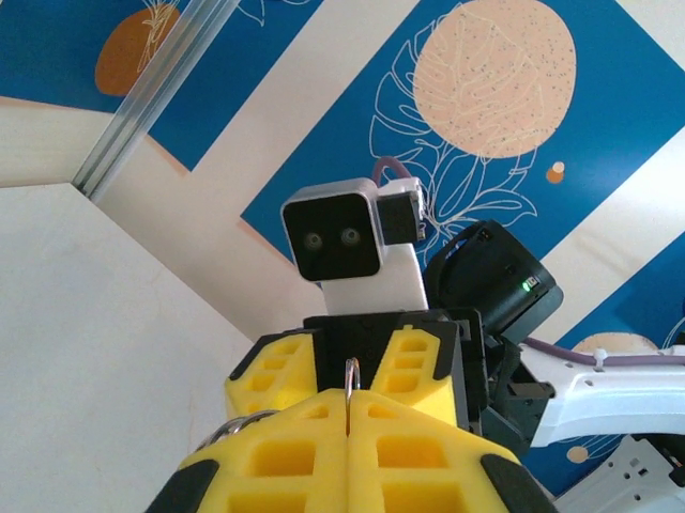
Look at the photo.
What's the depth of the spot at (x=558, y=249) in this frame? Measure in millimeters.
The range from the camera to the spot at (x=558, y=249) is 681 mm.

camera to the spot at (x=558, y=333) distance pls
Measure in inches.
The spot at (x=558, y=333) has a depth from the camera of 28.0 in.

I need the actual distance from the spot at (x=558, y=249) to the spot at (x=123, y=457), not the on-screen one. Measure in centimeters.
The estimated distance from the spot at (x=123, y=457) to the spot at (x=558, y=249) is 65.9 cm.

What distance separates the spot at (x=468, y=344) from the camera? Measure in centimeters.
The distance between the lens and the spot at (x=468, y=344) is 19.8 cm.

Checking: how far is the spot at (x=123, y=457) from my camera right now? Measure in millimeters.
Seen from the camera, the spot at (x=123, y=457) lies at a depth of 394 mm.

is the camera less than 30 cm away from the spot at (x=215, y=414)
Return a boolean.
false

